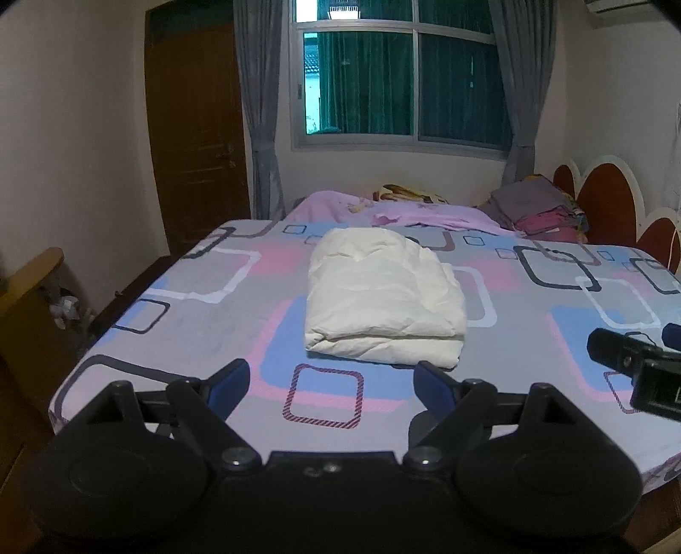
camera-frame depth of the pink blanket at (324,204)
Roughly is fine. approximately 145 cm
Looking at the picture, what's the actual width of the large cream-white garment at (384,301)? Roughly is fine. approximately 23 cm
